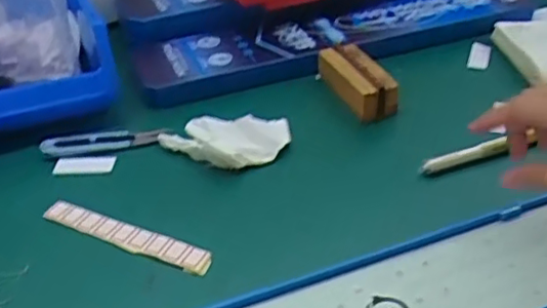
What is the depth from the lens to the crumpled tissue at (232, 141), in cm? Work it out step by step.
Edges: (157, 141), (291, 138)
Actual size parallel to the image plane ≈ 11.0 cm
Size in the image = √((291 − 157)² + (141 − 138)²) = 134 px
Focal length ≈ 630 px
Distance from the camera = focal length × actual size ÷ size in the image = 630 × 11.0 ÷ 134 = 51.7 cm
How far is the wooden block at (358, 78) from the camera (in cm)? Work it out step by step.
Edges: (329, 47), (392, 114)
Actual size parallel to the image plane ≈ 8.5 cm
Size in the image = √((392 − 329)² + (114 − 47)²) = 92 px
Distance from the camera = focal length × actual size ÷ size in the image = 630 × 8.5 ÷ 92 = 58.2 cm
